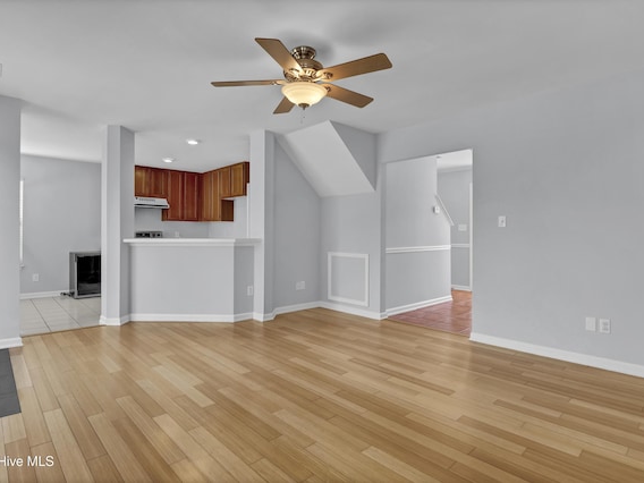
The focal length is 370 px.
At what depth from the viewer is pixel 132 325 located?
4354 millimetres

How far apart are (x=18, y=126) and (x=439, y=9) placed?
3.88m

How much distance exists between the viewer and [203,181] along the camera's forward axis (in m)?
7.72

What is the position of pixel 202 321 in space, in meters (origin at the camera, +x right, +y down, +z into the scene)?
(-1.49, 0.99, 4.57)

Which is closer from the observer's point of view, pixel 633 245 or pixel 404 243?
pixel 633 245

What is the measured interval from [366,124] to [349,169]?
0.65 meters

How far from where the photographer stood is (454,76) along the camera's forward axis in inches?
122

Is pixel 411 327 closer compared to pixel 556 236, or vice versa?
pixel 556 236

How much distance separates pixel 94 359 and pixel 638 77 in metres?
5.05

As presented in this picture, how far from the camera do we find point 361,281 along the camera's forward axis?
5101 mm

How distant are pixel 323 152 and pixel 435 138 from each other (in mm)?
1402

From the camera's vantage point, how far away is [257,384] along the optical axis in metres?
2.69

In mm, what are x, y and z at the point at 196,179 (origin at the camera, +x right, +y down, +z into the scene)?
(-2640, -1302, 7746)

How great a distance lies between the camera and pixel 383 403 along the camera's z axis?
7.99ft

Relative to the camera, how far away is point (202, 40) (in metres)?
2.47

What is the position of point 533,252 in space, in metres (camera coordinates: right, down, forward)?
(2.00, 0.10, 3.53)

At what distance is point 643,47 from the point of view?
8.58 ft

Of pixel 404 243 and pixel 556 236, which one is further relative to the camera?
pixel 404 243

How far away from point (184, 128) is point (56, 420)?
3469 millimetres

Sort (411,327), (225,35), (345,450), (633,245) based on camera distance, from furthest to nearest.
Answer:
(411,327), (633,245), (225,35), (345,450)

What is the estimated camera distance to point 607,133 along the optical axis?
10.3ft

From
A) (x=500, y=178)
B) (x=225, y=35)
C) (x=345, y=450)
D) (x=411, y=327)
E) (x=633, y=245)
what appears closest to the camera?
(x=345, y=450)

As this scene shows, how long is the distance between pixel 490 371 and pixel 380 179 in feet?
8.87
